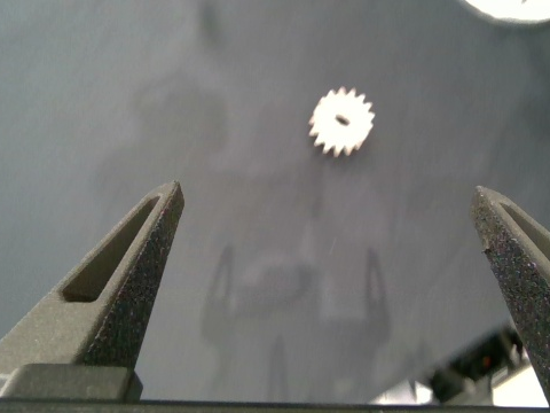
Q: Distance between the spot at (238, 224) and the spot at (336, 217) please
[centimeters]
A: 7.3
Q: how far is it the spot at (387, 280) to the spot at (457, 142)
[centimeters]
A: 12.4
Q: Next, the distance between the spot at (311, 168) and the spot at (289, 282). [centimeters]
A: 8.7
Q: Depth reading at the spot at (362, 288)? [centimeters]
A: 27.1
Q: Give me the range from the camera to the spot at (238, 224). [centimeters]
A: 27.6
